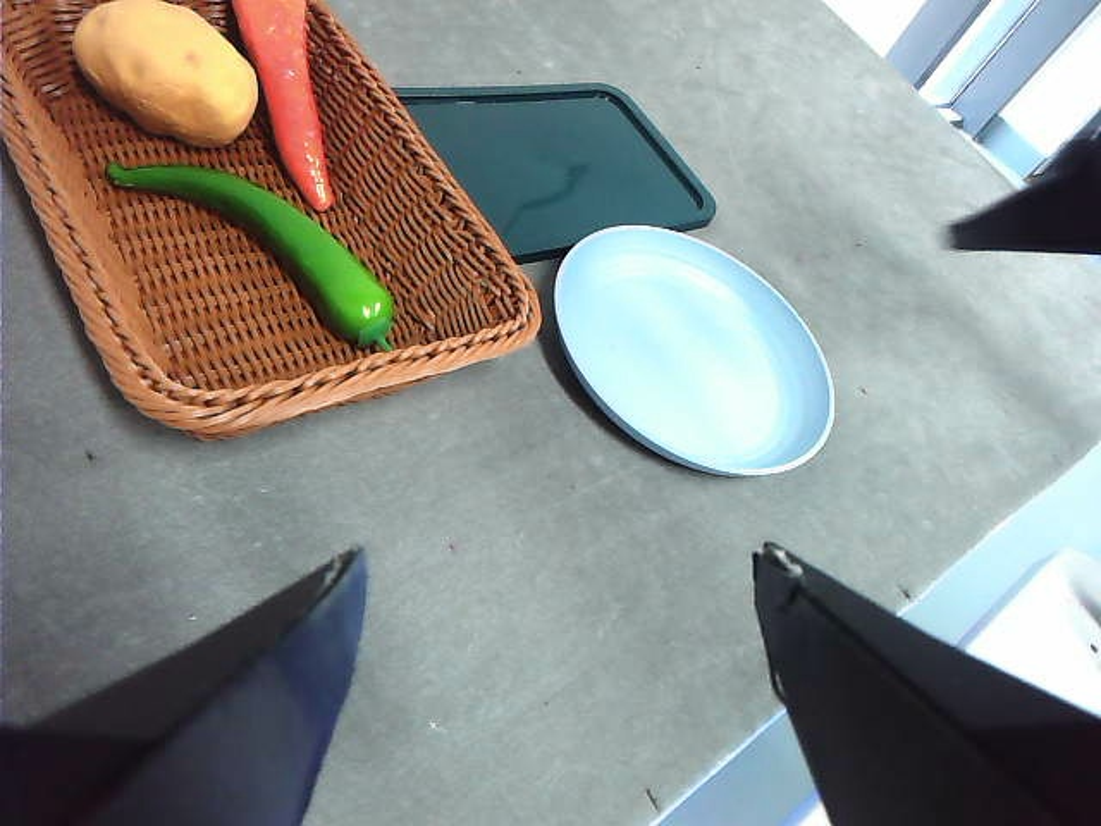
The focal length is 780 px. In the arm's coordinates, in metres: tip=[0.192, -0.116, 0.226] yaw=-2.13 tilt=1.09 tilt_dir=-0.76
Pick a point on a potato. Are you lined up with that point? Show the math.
Potato: pixel (164, 71)
Where the gripper would land if it went straight down: below the image
Offset right in the image ≈ -0.158 m
Offset up in the image ≈ 0.319 m
Image right, in the arm's axes = (cos(yaw), sin(yaw)) = (cos(-2.13), sin(-2.13)) = (-0.531, -0.848)
Image up, in the arm's axes = (-sin(yaw), cos(yaw)) = (0.848, -0.531)
Move = offset right · image right + offset up · image up = -0.158 · (-0.531, -0.848) + 0.319 · (0.848, -0.531) = (0.354, -0.035) m
Goal = tip + move = (0.192, -0.116) + (0.354, -0.035) = (0.546, -0.151) m
Distance to move = √(0.354² + (-0.035)²) = 0.356 m
Lined up (within 0.02 m)? 0.356 ≥ 0.02, so no
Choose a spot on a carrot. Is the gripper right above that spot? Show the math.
Carrot: pixel (284, 95)
Where the gripper would land if it went straight down: below the image
Offset right in the image ≈ -0.107 m
Offset up in the image ≈ 0.354 m
Image right, in the arm's axes = (cos(yaw), sin(yaw)) = (cos(-2.13), sin(-2.13)) = (-0.531, -0.848)
Image up, in the arm's axes = (-sin(yaw), cos(yaw)) = (0.848, -0.531)
Move = offset right · image right + offset up · image up = -0.107 · (-0.531, -0.848) + 0.354 · (0.848, -0.531) = (0.357, -0.097) m
Goal = tip + move = (0.192, -0.116) + (0.357, -0.097) = (0.549, -0.213) m
Distance to move = √(0.357² + (-0.097)²) = 0.370 m
Lined up (within 0.02 m)? 0.370 ≥ 0.02, so no
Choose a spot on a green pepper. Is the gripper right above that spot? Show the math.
Green pepper: pixel (260, 229)
Where the gripper would land if it went straight down: below the image
Offset right in the image ≈ -0.098 m
Offset up in the image ≈ 0.268 m
Image right, in the arm's axes = (cos(yaw), sin(yaw)) = (cos(-2.13), sin(-2.13)) = (-0.531, -0.848)
Image up, in the arm's axes = (-sin(yaw), cos(yaw)) = (0.848, -0.531)
Move = offset right · image right + offset up · image up = -0.098 · (-0.531, -0.848) + 0.268 · (0.848, -0.531) = (0.279, -0.059) m
Goal = tip + move = (0.192, -0.116) + (0.279, -0.059) = (0.471, -0.175) m
Distance to move = √(0.279² + (-0.059)²) = 0.285 m
Lined up (within 0.02 m)? 0.285 ≥ 0.02, so no
